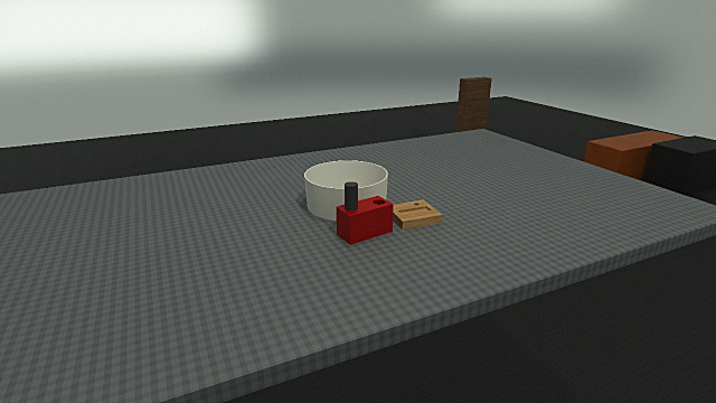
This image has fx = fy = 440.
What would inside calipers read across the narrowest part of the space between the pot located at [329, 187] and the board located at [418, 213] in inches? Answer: 0.4
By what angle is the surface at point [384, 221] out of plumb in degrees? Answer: 0
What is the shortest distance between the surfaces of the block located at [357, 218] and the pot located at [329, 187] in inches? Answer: 0.9
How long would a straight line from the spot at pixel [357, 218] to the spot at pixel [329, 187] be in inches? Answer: 3.9
